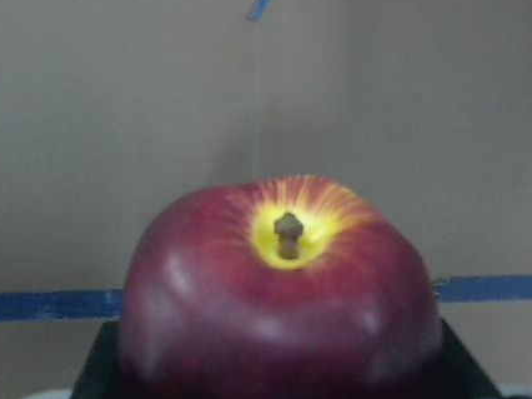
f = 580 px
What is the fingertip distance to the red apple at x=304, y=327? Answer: 1.7 centimetres in a straight line.
